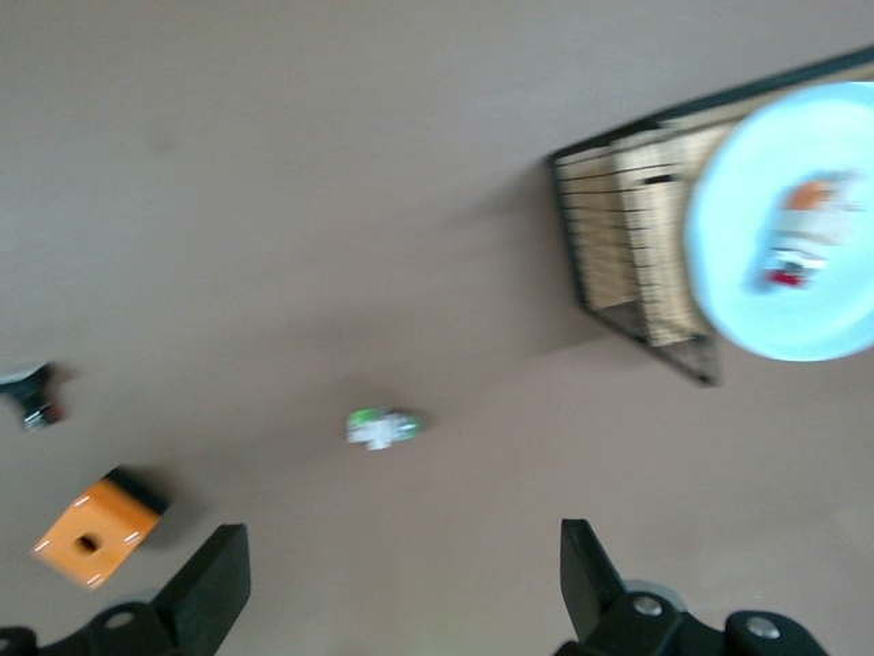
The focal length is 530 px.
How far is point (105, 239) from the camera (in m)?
0.50
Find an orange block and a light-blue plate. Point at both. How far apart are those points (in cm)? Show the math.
Orange block: pixel (107, 522), depth ≈ 50.7 cm
Light-blue plate: pixel (817, 130), depth ≈ 33.7 cm
Offset across the image ≈ 64.6 cm
Depth offset = 50.7 - 33.7 = 17.0 cm
Total distance = √(offset across the image² + depth offset²) = √(64.6² + 17.0²) = 66.8 cm
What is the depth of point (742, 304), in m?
0.36
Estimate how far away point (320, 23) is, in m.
0.47
